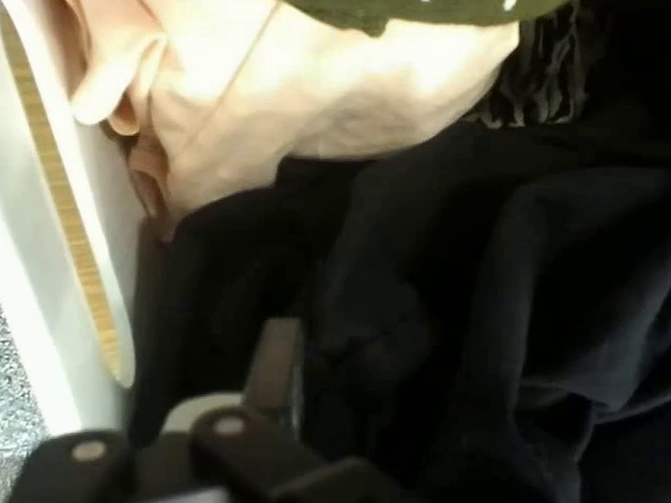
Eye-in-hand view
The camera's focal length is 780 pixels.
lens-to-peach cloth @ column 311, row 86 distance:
20.6 cm
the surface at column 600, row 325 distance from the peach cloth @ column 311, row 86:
9.5 cm
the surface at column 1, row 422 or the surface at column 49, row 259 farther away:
the surface at column 1, row 422
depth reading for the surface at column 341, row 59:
19.9 cm
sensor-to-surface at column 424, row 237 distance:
21.0 cm
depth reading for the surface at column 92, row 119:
20.2 cm
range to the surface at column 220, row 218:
23.8 cm
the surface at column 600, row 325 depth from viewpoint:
17.8 cm
